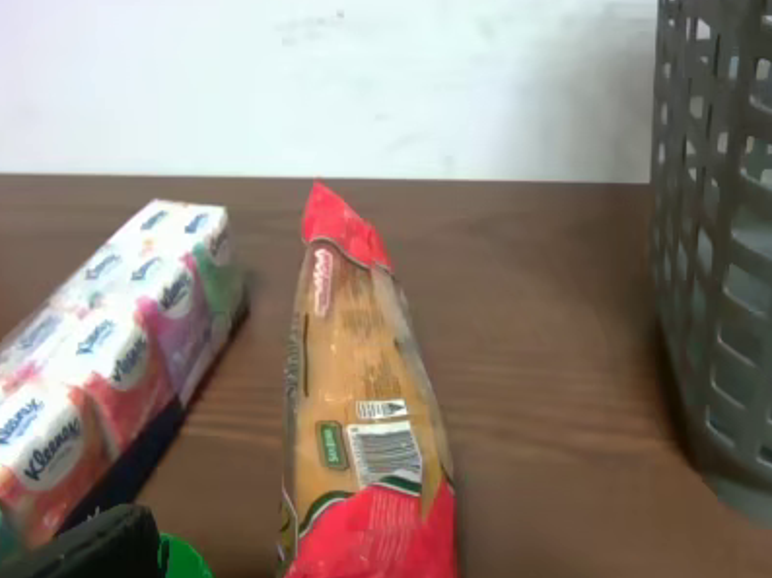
If I want to set a napkin beside the pasta packet seen at (364, 454) on the side facing the tissue pack seen at (41, 427), which side of the pasta packet seen at (364, 454) is that in the image, right or left?
left
Suppose the image were accidentally flipped top-to-bottom. On which side of centre would the tissue pack seen at (41, 427) then be, right or left?
left
To come at the pasta packet seen at (364, 454) from its side facing away from the gripper, should you approach it from its right or left, in the camera's view?
left
